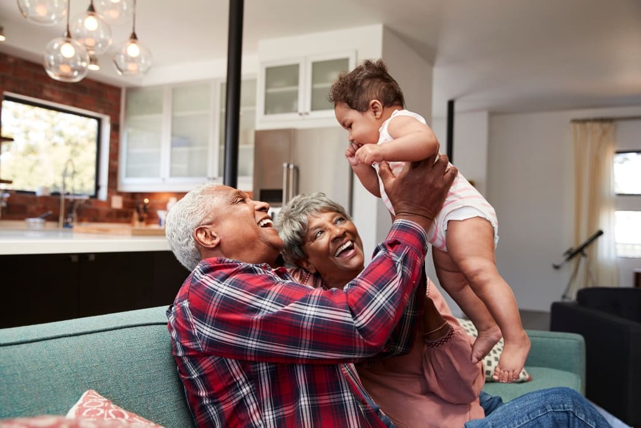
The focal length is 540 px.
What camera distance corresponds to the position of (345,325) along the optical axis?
102 centimetres

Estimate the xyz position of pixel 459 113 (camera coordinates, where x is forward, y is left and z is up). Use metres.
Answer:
(7.97, -2.06, 1.48)

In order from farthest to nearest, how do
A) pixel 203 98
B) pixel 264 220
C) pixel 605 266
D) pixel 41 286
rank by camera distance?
pixel 605 266, pixel 203 98, pixel 41 286, pixel 264 220

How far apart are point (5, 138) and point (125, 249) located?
1714 millimetres

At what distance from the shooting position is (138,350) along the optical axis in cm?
115

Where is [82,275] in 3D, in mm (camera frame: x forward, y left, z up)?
(2350, 1034, -267)

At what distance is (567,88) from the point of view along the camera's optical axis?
6652 millimetres

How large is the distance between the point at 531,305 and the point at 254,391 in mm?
7532

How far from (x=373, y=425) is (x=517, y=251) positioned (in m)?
7.43

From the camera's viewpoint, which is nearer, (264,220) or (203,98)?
(264,220)

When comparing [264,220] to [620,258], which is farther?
[620,258]

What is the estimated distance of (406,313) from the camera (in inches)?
52.4

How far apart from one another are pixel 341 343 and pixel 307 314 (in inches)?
3.3

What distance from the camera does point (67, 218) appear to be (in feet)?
19.5

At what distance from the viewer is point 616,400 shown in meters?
2.99

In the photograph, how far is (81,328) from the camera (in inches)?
43.8

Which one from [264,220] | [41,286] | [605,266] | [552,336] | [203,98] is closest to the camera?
[264,220]

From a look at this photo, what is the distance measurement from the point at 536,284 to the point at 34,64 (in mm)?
7007

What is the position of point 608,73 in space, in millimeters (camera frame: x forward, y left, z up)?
(5918, -3152, 1544)

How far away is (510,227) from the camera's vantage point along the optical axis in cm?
807

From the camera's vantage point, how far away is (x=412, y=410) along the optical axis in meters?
1.41

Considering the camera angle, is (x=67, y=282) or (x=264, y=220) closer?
(x=264, y=220)

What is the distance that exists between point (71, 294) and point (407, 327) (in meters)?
1.62
